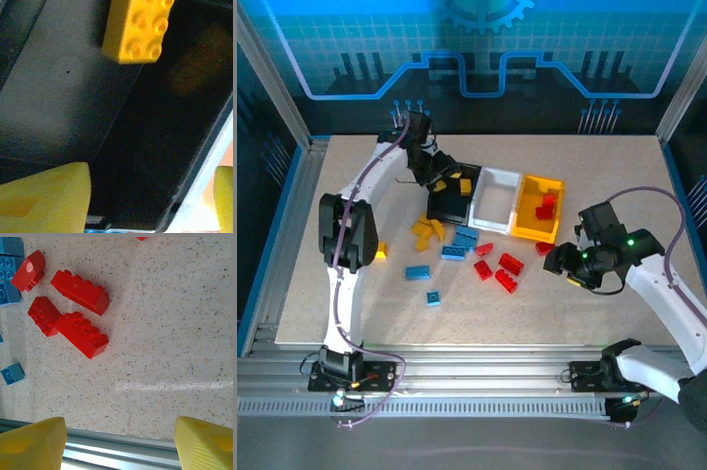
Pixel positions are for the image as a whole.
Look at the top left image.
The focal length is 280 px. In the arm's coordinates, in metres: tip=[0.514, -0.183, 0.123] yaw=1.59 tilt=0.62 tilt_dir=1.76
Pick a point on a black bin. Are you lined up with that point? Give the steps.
Black bin: pixel (39, 83)
Going straight down, the gripper lands at: (56, 82)
Offset right in the picture ≈ -0.010 m
Offset up in the picture ≈ 0.001 m
Picture right, in the arm's axes = (cos(yaw), sin(yaw)) = (cos(1.59), sin(1.59)) = (-0.019, 1.000)
Picture up, in the arm's axes = (-sin(yaw), cos(yaw)) = (-1.000, -0.019)
Move = offset right * picture right + offset up * picture up = -0.010 * (-0.019, 1.000) + 0.001 * (-1.000, -0.019) = (-0.001, -0.010) m
Target = tip + move = (0.514, -0.183) + (-0.001, -0.010) = (0.513, -0.193) m
Length of the move = sqrt((-0.001)^2 + (-0.010)^2) = 0.010 m
Lined up (within 0.02 m)? 0.010 < 0.02, so yes
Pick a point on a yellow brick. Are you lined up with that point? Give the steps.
Yellow brick: pixel (138, 18)
Going straight down, the gripper lands at: (56, 82)
Offset right in the picture ≈ 0.043 m
Offset up in the picture ≈ 0.037 m
Picture right, in the arm's axes = (cos(yaw), sin(yaw)) = (cos(1.59), sin(1.59)) = (-0.019, 1.000)
Picture up, in the arm's axes = (-sin(yaw), cos(yaw)) = (-1.000, -0.019)
Move = offset right * picture right + offset up * picture up = 0.043 * (-0.019, 1.000) + 0.037 * (-1.000, -0.019) = (-0.038, 0.042) m
Target = tip + move = (0.514, -0.183) + (-0.038, 0.042) = (0.476, -0.141) m
Length of the move = sqrt((-0.038)^2 + 0.042^2) = 0.057 m
Lined up (within 0.02 m)? 0.057 >= 0.02, so no
